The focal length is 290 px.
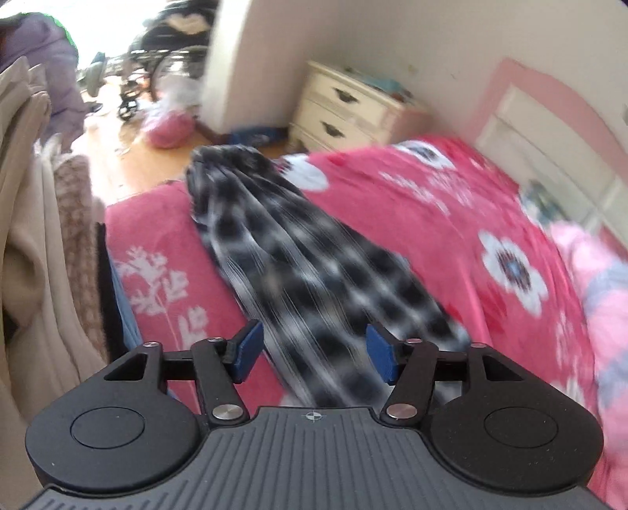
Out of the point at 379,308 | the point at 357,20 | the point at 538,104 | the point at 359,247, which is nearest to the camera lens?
the point at 379,308

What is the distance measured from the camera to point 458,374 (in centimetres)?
8.4

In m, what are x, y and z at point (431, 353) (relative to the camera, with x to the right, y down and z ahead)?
(0.038, 0.032, 0.089)

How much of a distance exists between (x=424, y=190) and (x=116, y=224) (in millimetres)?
640

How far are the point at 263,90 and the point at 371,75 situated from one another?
56.9 cm

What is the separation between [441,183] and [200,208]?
2.065 feet

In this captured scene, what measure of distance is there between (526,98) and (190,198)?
1.336 meters

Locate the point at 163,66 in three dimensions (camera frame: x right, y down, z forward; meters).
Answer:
(-0.814, -1.016, 1.162)

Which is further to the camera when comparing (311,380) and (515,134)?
(515,134)

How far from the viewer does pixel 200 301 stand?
0.975ft

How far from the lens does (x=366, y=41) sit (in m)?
1.321

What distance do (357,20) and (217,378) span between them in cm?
178.1

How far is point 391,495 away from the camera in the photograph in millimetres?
38

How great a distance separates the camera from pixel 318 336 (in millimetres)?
317

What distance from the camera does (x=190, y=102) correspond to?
50.62 inches

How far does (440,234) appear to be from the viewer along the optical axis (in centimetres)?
55.7

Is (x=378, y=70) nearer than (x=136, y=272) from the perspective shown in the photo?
No

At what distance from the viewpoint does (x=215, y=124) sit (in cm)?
132.7

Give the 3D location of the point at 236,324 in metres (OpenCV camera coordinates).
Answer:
(-0.084, 0.070, 0.296)

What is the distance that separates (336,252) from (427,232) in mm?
235

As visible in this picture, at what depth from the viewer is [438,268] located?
48.2 centimetres

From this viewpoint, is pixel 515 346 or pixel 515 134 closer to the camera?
pixel 515 346

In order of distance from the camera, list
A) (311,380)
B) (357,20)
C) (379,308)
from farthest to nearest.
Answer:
1. (357,20)
2. (379,308)
3. (311,380)
